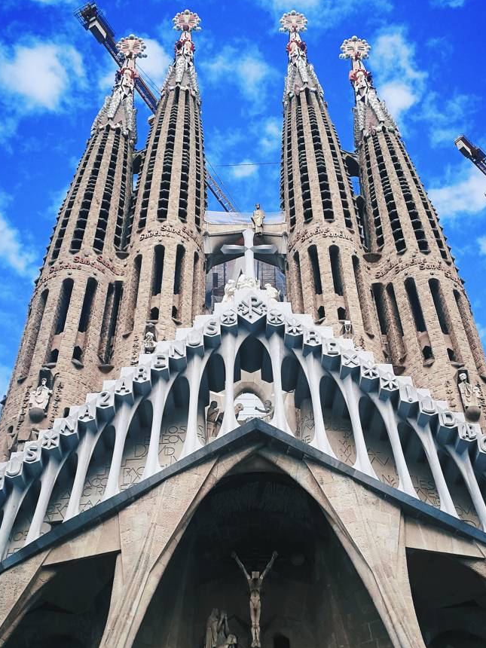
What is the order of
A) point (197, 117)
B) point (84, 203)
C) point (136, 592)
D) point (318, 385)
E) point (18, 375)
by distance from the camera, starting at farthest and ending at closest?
point (197, 117) → point (84, 203) → point (18, 375) → point (318, 385) → point (136, 592)

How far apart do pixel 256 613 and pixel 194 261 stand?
14.5 meters

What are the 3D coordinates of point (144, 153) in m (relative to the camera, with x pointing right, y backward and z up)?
(-4.14, -33.14, 7.15)

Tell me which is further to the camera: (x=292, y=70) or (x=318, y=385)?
(x=292, y=70)

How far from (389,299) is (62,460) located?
43.8 ft

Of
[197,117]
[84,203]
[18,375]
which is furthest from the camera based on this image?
[197,117]

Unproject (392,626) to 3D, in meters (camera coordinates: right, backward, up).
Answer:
(2.48, -12.81, -5.03)

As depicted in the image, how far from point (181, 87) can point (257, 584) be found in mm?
26797

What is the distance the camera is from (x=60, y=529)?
46.3 ft

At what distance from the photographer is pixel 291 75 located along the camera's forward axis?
39951 millimetres

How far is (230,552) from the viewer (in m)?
17.0

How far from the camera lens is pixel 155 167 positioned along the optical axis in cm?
3058

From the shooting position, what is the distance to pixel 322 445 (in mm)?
15742

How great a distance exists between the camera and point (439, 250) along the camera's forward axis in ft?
86.0

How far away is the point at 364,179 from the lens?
1273 inches

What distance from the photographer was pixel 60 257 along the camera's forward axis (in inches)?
1015

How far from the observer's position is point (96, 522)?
14349mm

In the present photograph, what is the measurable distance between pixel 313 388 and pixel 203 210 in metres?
15.0

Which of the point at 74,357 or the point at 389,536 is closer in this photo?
the point at 389,536

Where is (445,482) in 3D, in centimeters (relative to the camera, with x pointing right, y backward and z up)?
(428, -1639, -335)

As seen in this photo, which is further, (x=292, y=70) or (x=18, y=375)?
(x=292, y=70)

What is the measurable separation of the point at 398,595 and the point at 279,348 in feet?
20.2

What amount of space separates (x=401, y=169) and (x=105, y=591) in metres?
20.9
